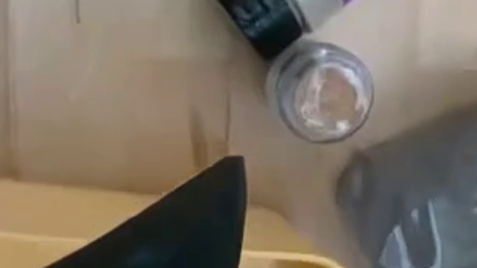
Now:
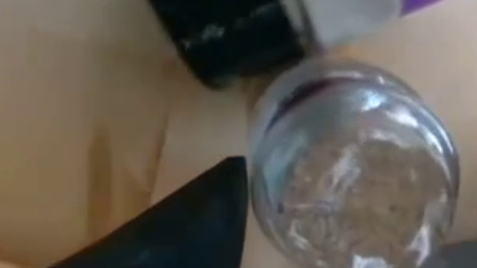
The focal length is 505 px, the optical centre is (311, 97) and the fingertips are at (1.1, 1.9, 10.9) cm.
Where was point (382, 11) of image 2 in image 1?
[334, 3]
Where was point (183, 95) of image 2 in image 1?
[236, 75]
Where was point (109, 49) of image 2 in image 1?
[192, 60]
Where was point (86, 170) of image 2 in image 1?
[188, 132]
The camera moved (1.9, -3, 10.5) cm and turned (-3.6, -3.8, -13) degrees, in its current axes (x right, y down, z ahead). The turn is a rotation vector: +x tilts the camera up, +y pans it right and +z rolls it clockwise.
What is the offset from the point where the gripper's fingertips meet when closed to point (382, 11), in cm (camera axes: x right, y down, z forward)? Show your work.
Match in image 1: (334, 3)
Lens distortion: small
With the camera's turn undone = (334, 3) rotated by (3.6, 3.8, 13) degrees = (393, -19)
Shift in y = -19 - 11 = -30 px
Pixels from centre = -19 - 97 = -116 px
Depth = (focal length * move down - pixels from centre * move ahead) / shift = (505 * (-3) - (-116) * 10.5) / (-30) = (-1515 - (-1218)) / (-30) = -297 / (-30) = 9.9 cm
Right of the camera = (x - centre x) * depth / focal length = (382 - 311) * 9.9 / 505 = 1.4 cm
Down from the camera = (y - centre y) * depth / focal length = (11 - 97) * 9.9 / 505 = -1.7 cm
From the fingertips = (right, down, depth) - fingertips = (1.4, -1.7, 9.9) - (1.1, 1.9, 10.9) = (0.3, -3.6, -1.0) cm
If I closed now, would that point be between the fingertips? no
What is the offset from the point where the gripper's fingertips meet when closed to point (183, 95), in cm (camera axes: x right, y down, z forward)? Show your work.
Match in image 1: (236, 75)
Lens distortion: small
With the camera's turn undone = (236, 75) rotated by (3.6, 3.8, 13) degrees = (280, 31)
Shift in x = 280 - 183 = 97 px
Pixels from centre = 280 - 311 = -31 px
Depth = (focal length * move right - pixels from centre * move ahead) / shift = (505 * 1.9 - (-31) * 10.5) / 97 = (959.5 - (-325.5)) / 97 = 1285 / 97 = 13.2 cm
Right of the camera = (x - centre x) * depth / focal length = (183 - 311) * 13.2 / 505 = -3.3 cm
Down from the camera = (y - centre y) * depth / focal length = (95 - 97) * 13.2 / 505 = -0.1 cm
From the fingertips = (right, down, depth) - fingertips = (-3.3, -0.1, 13.2) - (1.1, 1.9, 10.9) = (-4.4, -2.0, 2.3) cm
If I closed now, would that point be between the fingertips? no
